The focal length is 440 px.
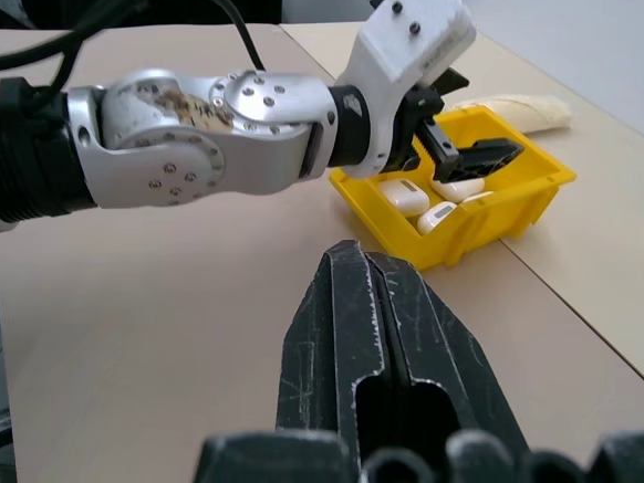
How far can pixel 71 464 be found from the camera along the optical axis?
0.736 feet

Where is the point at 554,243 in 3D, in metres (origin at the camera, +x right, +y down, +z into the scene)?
(0.218, 0.002, 0.402)

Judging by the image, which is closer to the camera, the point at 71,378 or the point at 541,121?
the point at 71,378

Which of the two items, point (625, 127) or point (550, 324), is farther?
point (625, 127)

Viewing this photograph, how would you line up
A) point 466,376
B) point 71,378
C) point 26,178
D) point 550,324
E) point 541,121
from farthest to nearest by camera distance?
1. point 541,121
2. point 550,324
3. point 71,378
4. point 26,178
5. point 466,376

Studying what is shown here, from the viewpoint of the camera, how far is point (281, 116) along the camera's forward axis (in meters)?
0.220

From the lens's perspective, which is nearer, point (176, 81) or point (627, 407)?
point (176, 81)

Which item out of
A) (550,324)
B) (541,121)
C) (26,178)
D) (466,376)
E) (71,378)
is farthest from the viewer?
(541,121)

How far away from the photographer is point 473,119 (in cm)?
42.2

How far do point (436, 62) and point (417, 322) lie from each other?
0.201 metres

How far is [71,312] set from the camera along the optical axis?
283 mm

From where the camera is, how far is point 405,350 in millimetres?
62

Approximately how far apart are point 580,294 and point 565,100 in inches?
15.31

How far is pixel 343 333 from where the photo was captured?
0.208ft

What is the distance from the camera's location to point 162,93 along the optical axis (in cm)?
20.1

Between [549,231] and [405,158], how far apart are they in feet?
0.685

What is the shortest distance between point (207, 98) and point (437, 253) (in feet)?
0.699

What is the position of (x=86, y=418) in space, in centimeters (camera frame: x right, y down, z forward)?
(-12.9, 9.8, 24.1)

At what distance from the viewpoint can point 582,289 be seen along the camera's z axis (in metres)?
0.367

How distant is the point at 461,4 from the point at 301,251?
20.2 centimetres

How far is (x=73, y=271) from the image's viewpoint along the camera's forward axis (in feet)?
0.997

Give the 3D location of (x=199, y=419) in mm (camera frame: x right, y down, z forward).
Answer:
(-69, 101, 249)

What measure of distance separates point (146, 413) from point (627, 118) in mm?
680
